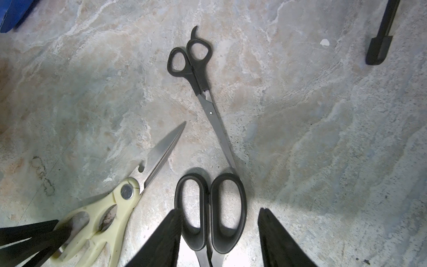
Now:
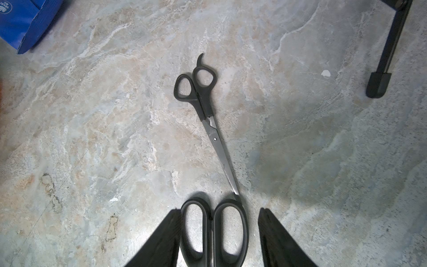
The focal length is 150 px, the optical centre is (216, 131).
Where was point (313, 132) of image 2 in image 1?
[312, 103]
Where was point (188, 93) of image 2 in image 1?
[182, 68]
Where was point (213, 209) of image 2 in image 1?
[210, 183]
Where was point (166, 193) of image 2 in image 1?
[161, 171]
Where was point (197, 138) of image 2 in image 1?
[192, 114]
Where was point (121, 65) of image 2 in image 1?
[112, 41]
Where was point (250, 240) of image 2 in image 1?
[248, 213]
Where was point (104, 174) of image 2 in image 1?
[97, 154]
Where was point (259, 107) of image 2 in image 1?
[256, 79]
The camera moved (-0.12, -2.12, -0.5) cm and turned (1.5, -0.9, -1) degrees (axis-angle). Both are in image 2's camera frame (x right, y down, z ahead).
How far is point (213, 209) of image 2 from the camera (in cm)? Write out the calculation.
In image 1: (210, 183)
Lens distortion: small, but non-square pixels can throw off triangulation
Estimated depth ≈ 15.6 cm
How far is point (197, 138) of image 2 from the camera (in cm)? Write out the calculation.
In image 1: (192, 114)
Lens distortion: small
Without the rotation = (192, 114) rotated by (-1.5, 0.9, 1) degrees = (195, 118)
Parallax in y = 118 - 138 = -20 px
Pixels from centre = 118 - 131 = -13 px
Depth = (focal length · move down - pixels from centre · move ahead) / parallax = (150 · (-2.12) - (-13) · (-0.5)) / (-20) = (-318 - 6.5) / (-20) = -324.5 / (-20) = 16.2 cm
